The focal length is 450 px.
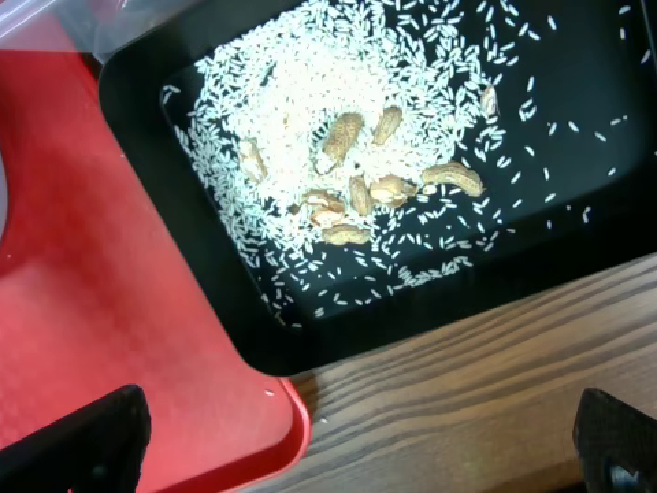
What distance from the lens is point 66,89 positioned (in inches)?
10.23

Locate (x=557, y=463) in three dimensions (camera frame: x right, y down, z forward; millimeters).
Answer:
(158, 149, 292)

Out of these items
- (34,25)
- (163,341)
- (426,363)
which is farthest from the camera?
(163,341)

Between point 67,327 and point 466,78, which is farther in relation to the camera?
point 67,327

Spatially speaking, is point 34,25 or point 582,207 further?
point 582,207

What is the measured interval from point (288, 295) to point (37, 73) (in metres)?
0.19

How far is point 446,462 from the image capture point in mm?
305

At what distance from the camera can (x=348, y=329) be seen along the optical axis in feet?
0.88

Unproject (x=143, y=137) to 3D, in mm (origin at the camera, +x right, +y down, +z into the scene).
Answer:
(-95, -56, 236)

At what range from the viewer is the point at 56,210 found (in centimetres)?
28.5

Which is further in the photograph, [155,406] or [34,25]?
[155,406]

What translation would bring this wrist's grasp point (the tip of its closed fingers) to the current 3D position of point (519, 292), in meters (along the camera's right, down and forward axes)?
(0.094, -0.010, 0.132)

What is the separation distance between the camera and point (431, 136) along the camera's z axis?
23.4 centimetres

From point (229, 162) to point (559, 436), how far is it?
0.28 metres

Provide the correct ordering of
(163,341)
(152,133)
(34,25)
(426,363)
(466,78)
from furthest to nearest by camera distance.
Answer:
(163,341), (426,363), (152,133), (466,78), (34,25)

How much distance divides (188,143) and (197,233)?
5.2cm

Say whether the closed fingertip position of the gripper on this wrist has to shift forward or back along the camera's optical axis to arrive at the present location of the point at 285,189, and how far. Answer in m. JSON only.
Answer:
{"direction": "forward", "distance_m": 0.161}

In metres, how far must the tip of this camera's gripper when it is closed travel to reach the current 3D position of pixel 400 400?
0.21

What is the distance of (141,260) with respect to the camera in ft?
0.94

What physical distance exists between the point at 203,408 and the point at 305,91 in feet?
0.74

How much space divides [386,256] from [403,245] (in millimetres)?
12

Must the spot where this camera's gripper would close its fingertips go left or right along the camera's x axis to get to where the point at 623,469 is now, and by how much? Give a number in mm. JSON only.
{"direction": "right", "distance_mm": 46}

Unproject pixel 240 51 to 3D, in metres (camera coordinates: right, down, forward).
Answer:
(-0.046, -0.102, 0.236)

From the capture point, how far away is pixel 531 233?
0.24m

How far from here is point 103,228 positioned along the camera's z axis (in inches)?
11.18

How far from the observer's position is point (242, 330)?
259mm

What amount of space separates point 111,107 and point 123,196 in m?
0.07
